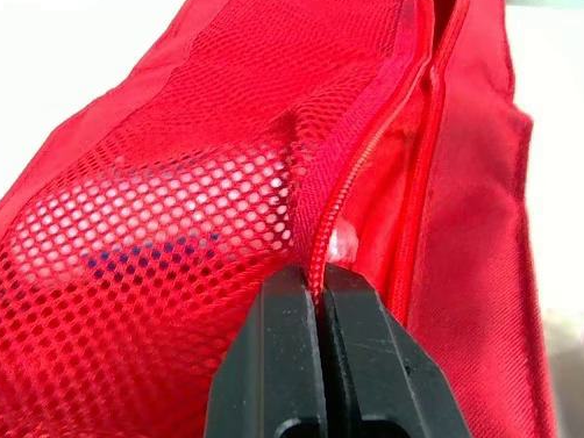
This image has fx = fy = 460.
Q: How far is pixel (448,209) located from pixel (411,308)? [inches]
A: 1.6 inches
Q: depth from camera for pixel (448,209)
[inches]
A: 5.8 inches
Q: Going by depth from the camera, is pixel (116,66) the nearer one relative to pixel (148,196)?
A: no
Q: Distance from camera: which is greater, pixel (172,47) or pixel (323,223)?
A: pixel (172,47)
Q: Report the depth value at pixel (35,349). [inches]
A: 4.0 inches
